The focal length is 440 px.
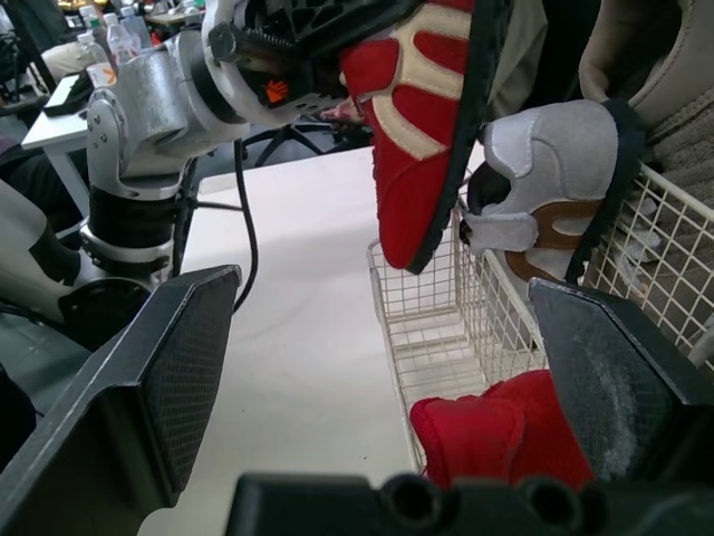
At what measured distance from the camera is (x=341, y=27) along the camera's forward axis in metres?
0.15

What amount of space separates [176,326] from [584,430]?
0.07 m

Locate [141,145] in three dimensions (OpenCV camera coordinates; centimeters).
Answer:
(-12.4, -7.1, 24.5)

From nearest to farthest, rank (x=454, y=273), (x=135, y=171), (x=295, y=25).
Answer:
(x=295, y=25) → (x=135, y=171) → (x=454, y=273)

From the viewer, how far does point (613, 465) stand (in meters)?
0.07

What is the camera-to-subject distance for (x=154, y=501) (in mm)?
66

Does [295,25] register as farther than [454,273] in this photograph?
No

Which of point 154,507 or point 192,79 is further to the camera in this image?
point 192,79

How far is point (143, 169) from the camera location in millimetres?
265

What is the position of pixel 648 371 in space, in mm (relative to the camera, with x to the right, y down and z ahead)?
(44, 15, 64)

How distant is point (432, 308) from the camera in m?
0.37

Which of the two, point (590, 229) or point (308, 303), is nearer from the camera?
point (590, 229)

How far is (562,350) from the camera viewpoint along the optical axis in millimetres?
88

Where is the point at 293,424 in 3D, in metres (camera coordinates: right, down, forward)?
(-0.047, 0.113, 0.314)

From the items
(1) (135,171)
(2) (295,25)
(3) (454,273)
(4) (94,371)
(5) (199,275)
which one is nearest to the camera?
(4) (94,371)

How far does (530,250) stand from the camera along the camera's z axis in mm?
229

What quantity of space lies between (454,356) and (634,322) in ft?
0.88

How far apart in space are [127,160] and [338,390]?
0.700ft

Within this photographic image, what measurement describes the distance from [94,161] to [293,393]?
212 millimetres

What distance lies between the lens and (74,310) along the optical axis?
0.988 ft

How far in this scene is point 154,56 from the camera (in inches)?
9.09

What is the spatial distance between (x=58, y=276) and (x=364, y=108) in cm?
25.1

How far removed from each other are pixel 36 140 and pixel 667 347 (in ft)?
4.03
